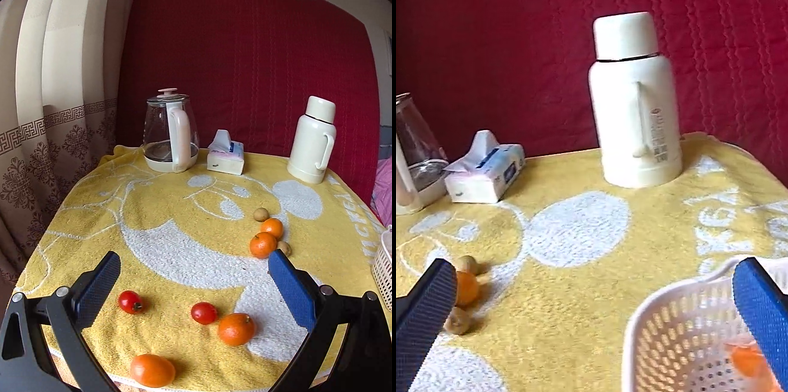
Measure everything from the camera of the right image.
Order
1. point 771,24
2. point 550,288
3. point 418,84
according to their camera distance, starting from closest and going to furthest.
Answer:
1. point 550,288
2. point 771,24
3. point 418,84

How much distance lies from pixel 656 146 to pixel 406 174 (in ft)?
1.26

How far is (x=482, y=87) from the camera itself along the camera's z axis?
40.33 inches

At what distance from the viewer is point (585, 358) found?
0.26 metres

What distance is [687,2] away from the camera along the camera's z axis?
2.835ft

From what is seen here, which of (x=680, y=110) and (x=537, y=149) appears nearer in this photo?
(x=680, y=110)

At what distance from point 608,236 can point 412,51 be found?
106.3 centimetres

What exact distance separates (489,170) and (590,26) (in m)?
0.63

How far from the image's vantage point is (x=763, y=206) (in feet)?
1.29

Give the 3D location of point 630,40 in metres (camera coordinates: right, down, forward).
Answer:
(0.052, -0.203, 0.421)

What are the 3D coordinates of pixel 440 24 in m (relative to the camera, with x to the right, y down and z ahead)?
(-0.521, -0.572, 0.987)

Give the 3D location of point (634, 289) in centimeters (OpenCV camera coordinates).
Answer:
(4.0, 8.9, 31.7)

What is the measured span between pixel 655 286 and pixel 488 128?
0.89 m

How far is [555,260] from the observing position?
0.38 metres

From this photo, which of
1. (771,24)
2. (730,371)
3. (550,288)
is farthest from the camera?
(771,24)

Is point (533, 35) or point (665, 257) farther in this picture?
point (533, 35)

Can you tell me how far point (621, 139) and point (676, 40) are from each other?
23.52 inches

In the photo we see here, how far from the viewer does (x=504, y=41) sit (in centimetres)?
97.4

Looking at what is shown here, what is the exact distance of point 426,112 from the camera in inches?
42.58

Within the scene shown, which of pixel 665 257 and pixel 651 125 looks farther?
pixel 651 125

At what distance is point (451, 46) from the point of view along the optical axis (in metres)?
1.00

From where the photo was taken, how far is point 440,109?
106.9 centimetres

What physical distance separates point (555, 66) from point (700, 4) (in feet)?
1.55
